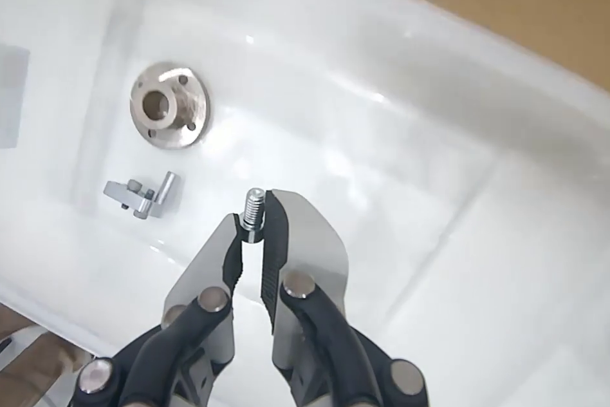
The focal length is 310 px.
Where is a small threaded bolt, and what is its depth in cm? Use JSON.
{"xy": [255, 201], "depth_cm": 11.7}
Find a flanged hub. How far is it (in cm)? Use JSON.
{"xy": [170, 106], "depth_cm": 20.0}
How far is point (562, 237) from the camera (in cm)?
19.4
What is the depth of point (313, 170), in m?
0.214
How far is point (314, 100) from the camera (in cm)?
20.2
